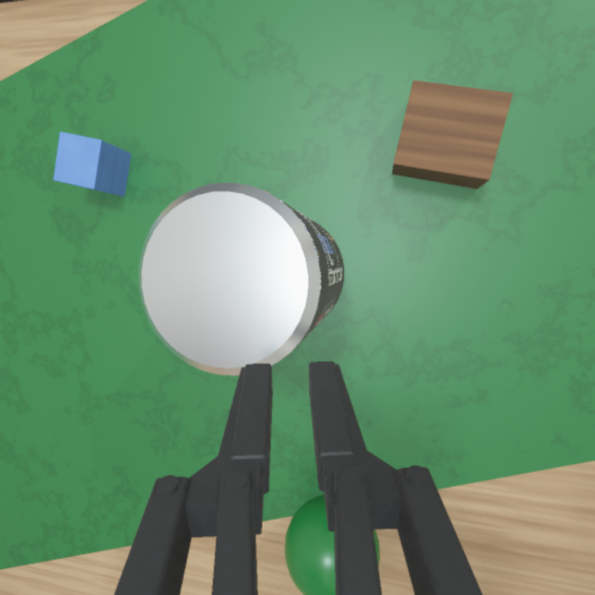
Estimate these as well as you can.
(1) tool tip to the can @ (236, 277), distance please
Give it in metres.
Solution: 0.042 m
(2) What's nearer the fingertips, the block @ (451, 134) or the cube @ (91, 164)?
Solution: The block
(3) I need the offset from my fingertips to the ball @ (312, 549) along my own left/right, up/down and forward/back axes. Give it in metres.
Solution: Right 0.012 m / down 0.130 m / forward 0.026 m
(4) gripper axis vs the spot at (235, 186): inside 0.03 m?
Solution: No
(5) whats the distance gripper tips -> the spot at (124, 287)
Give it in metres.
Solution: 0.191 m
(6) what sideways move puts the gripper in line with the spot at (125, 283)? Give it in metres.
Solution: Left 0.115 m
